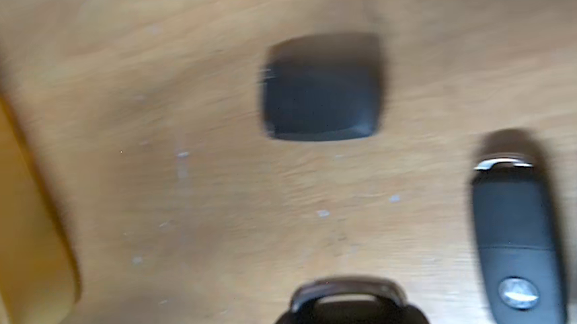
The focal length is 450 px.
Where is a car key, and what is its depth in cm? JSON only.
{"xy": [517, 244], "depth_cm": 17.8}
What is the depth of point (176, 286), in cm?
33.9
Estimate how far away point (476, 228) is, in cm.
18.7
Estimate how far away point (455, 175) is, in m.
0.204
